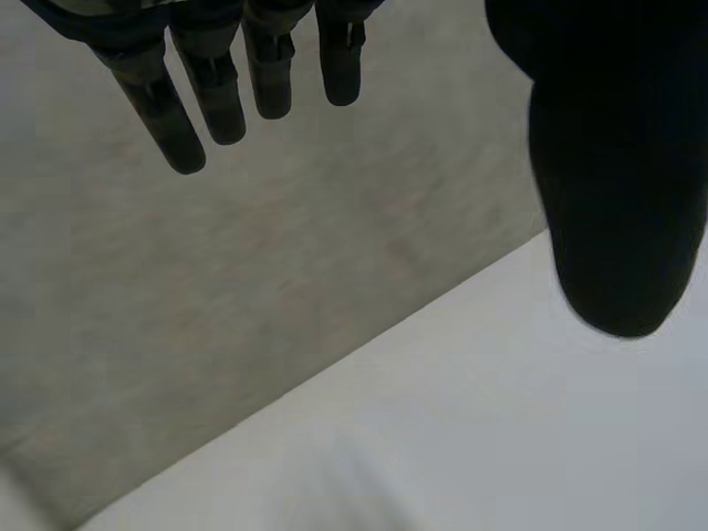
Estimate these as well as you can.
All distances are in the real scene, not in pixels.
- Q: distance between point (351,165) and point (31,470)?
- 581 mm
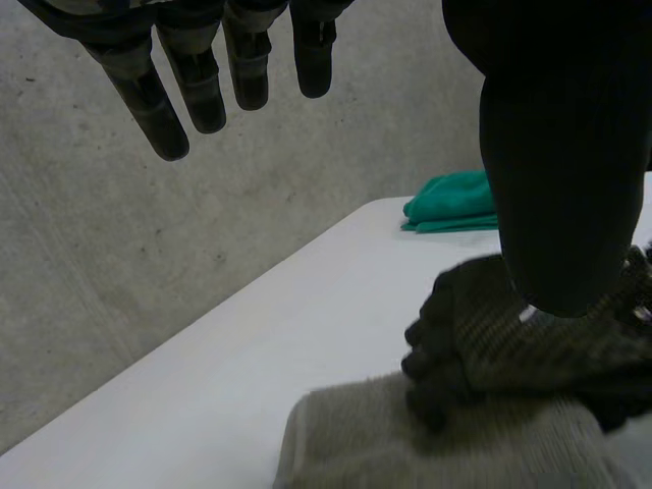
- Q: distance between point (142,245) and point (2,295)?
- 189 mm
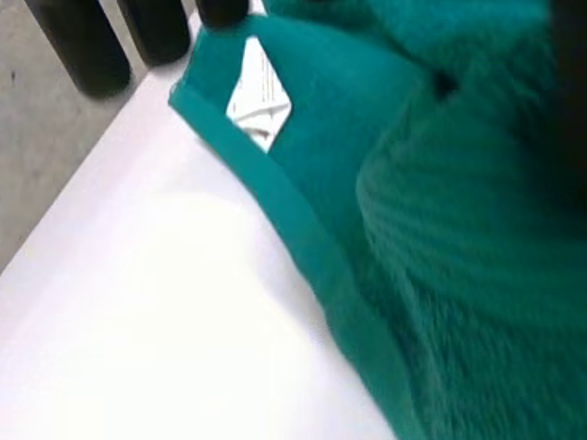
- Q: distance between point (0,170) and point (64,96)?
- 93 mm
